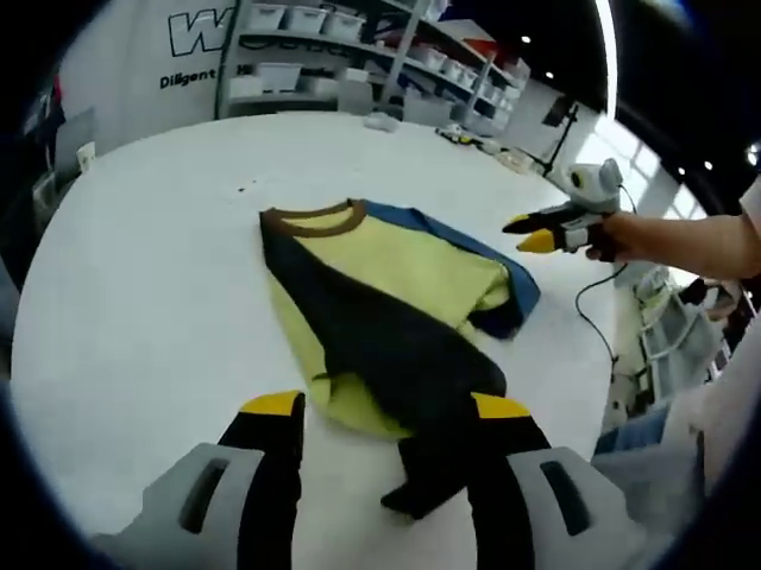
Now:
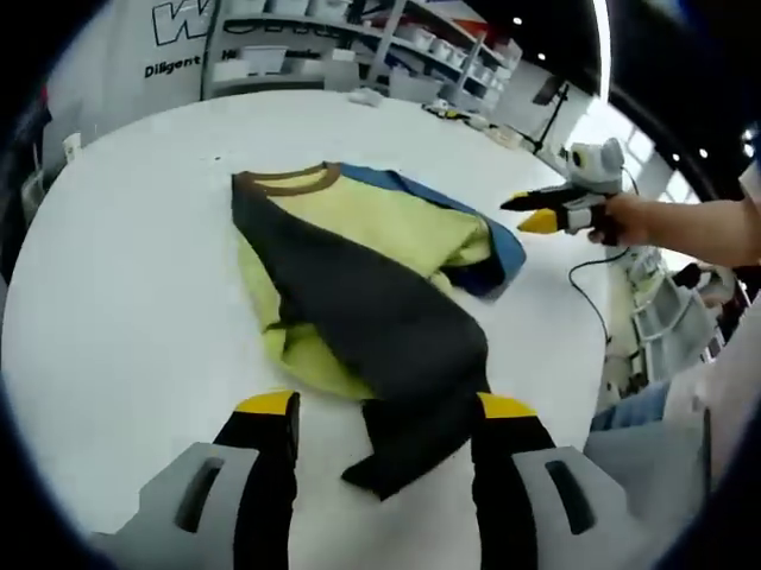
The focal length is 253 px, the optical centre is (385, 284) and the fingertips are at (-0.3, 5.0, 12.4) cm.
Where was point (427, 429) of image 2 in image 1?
[455, 461]
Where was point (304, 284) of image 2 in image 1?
[340, 332]
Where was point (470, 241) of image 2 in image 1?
[492, 288]
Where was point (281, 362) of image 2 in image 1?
[327, 411]
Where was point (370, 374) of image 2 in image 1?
[400, 411]
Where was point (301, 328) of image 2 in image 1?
[345, 378]
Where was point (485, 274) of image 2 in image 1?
[505, 318]
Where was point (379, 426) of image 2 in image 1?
[415, 461]
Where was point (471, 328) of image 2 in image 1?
[491, 367]
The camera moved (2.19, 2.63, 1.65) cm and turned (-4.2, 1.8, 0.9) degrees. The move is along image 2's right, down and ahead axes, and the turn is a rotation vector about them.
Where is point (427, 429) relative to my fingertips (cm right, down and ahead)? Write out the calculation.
Same point in image 1: (455, 461)
Lens distortion: too large to triangulate
Depth by eye ≈ 14.1 cm
Right of the camera ≈ 2.7 cm
Down from the camera ≈ 9.3 cm
Offset = (right, down, depth) − fingertips = (2.7, 9.3, 14.1) − (-0.3, 5.0, 12.4) = (3.0, 4.3, 1.7) cm
Between the fingers? no
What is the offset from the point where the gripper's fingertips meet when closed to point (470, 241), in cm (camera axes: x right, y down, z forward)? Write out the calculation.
Same point in image 1: (492, 288)
Lens distortion: too large to triangulate
Depth by eye ≈ 24.4 cm
Right of the camera ≈ 8.6 cm
Down from the camera ≈ -4.3 cm
Offset = (right, down, depth) − fingertips = (8.6, -4.3, 24.4) − (-0.3, 5.0, 12.4) = (8.9, -9.3, 12.0) cm
Between the fingers? no
